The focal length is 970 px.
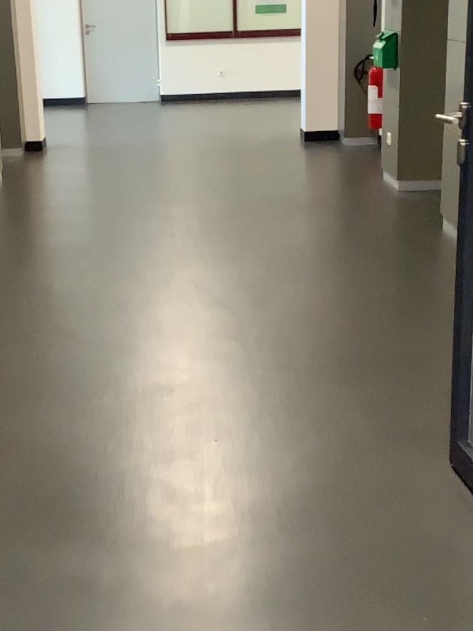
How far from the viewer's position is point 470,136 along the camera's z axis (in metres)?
2.65

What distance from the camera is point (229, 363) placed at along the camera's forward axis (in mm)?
3783

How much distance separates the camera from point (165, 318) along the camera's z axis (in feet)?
14.1

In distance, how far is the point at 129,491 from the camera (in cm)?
286

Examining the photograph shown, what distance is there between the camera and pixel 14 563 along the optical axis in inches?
98.6

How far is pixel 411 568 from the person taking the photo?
2479mm

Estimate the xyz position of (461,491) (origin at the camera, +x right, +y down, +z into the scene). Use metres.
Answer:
(0.63, 0.49, 2.82)

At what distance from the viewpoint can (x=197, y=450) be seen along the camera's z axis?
10.2ft

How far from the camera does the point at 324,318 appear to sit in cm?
427

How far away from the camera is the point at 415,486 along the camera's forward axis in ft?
9.41
